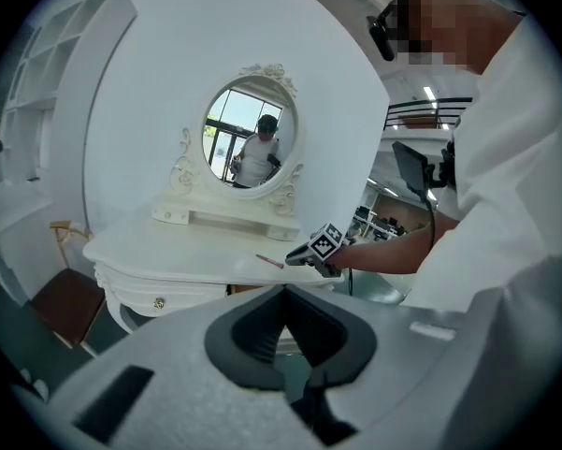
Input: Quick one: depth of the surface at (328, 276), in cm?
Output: 44 cm
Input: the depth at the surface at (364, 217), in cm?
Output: 579 cm
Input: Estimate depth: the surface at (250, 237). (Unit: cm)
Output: 68 cm
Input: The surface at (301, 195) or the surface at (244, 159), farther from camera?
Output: the surface at (301, 195)
